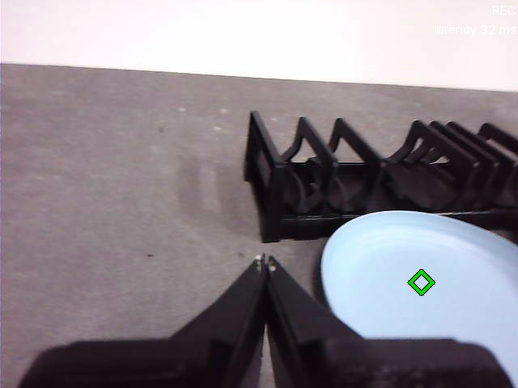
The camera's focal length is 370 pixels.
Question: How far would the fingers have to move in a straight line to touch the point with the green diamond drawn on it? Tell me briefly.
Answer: 22.2 centimetres from the fingertips.

